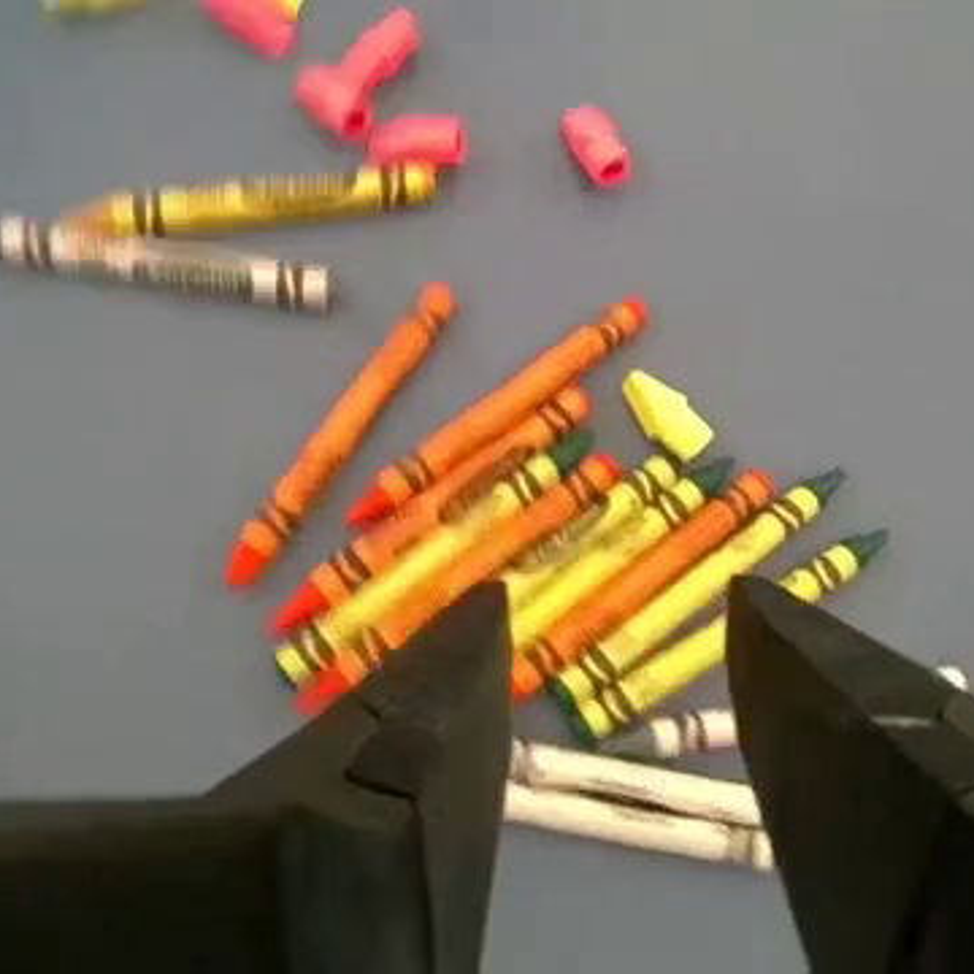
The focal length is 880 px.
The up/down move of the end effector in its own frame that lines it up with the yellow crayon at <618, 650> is 51 mm down.
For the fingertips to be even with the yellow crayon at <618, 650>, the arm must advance 79 mm.
